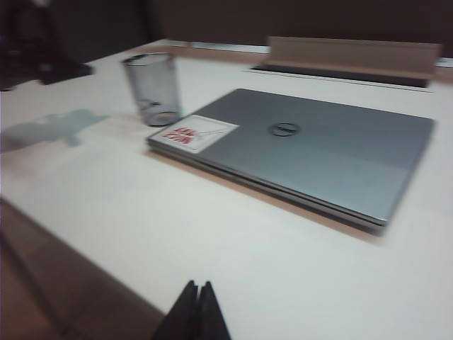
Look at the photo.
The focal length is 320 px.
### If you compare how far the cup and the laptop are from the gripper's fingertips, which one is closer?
The laptop.

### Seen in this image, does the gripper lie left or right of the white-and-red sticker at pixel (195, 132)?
Right.

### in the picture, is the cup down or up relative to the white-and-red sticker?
Up.

